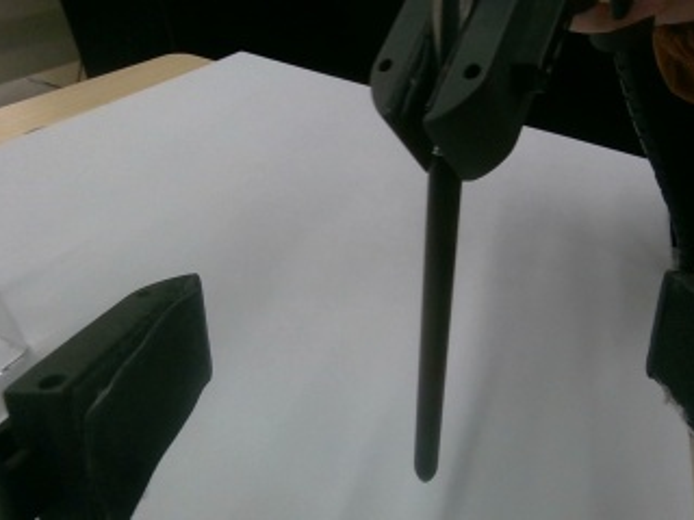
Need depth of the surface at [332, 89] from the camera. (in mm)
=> Roughly 519 millimetres.
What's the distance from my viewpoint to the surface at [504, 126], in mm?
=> Roughly 87 millimetres from the viewpoint.
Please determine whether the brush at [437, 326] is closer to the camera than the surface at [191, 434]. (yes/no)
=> yes
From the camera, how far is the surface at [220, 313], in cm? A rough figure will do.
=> Estimated at 26 centimetres.
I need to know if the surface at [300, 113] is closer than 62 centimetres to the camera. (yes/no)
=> yes
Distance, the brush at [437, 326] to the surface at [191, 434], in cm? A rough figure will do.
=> 14 centimetres
